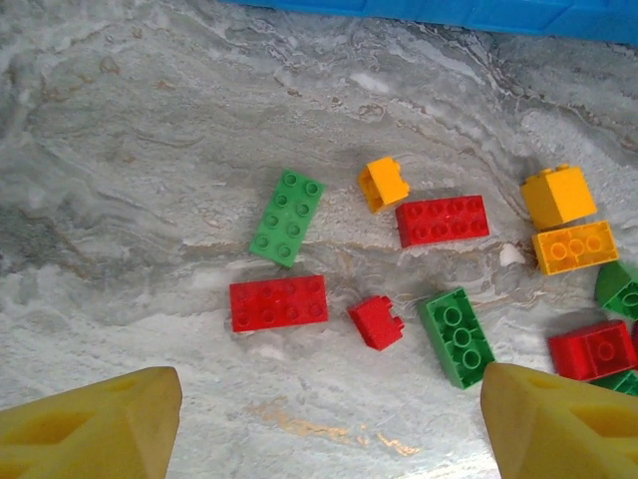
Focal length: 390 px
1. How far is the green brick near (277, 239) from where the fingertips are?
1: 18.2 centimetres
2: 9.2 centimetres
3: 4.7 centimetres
1
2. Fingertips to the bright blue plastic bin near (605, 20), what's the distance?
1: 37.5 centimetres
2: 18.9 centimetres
1
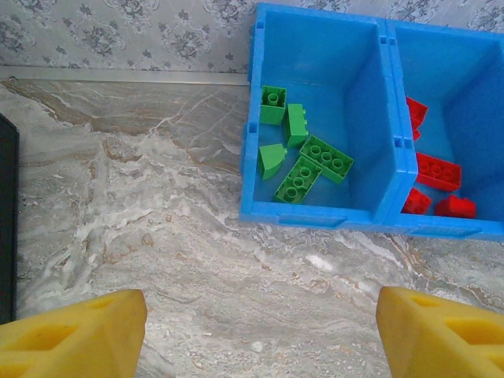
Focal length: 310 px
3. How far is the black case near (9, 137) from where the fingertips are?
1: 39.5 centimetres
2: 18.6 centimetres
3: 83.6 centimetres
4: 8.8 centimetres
1
